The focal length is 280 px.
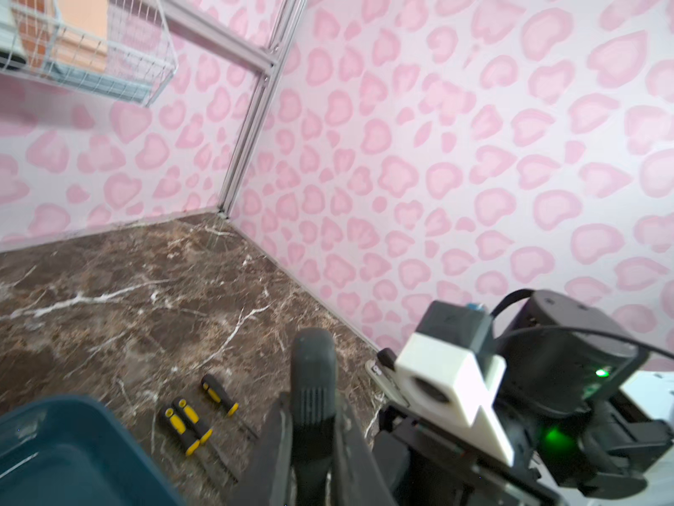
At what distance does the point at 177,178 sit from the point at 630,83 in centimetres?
84.6

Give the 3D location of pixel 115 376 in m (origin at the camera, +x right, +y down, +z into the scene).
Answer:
(-0.281, 0.146, 0.335)

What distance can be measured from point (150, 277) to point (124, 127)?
251 mm

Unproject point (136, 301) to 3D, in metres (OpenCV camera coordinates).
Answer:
(-0.320, 0.072, 0.424)

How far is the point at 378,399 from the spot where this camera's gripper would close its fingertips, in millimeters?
508

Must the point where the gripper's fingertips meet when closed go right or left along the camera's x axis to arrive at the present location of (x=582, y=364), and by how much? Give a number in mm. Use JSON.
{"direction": "right", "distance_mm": 157}

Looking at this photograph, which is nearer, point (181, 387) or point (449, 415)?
point (449, 415)

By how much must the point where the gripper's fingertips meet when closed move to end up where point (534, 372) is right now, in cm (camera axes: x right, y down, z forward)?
(13.9, 2.4, 10.7)

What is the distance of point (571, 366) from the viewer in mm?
190

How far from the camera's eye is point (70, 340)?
33.4 cm

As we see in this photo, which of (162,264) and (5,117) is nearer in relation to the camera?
(5,117)

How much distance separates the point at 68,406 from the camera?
0.240 meters

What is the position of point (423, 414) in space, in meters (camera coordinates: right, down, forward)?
(0.046, 0.081, 0.157)

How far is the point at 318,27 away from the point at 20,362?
751 millimetres

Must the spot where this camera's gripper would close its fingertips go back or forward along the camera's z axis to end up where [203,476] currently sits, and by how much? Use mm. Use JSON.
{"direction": "back", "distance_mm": 33}

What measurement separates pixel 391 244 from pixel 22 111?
66.9 cm

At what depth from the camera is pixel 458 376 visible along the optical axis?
0.130 m

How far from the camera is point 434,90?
0.585 m

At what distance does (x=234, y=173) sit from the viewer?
2.509 feet

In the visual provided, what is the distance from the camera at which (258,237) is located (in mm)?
829

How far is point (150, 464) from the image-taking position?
0.239 m

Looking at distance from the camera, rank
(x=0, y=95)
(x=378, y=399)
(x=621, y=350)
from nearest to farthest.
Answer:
(x=621, y=350) < (x=0, y=95) < (x=378, y=399)

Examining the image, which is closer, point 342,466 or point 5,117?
point 342,466

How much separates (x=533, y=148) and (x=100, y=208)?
817 mm

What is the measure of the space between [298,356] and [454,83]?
0.642 m

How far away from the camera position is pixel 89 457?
260mm

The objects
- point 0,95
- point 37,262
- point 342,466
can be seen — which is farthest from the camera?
point 37,262
